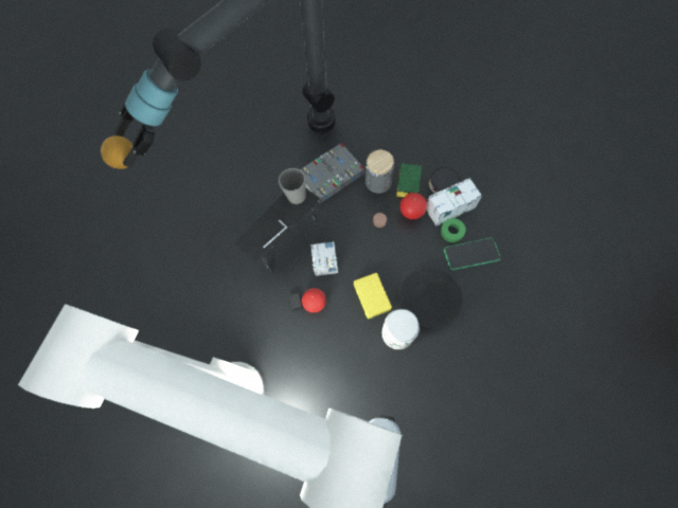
I'd like the distance from the camera to the phone seen at (x=471, y=254). No need to be exact. Tell me briefly. -> Estimated at 45 inches.
Between the sponge seen at (x=409, y=179) and the phone seen at (x=471, y=254), what's the distance? No need to be exact. Tell me briefly. -> Approximately 11 inches.
what is distance of the sponge seen at (x=409, y=179) to the camera
No need to be exact. Tell me briefly. -> Roughly 48 inches from the viewpoint.
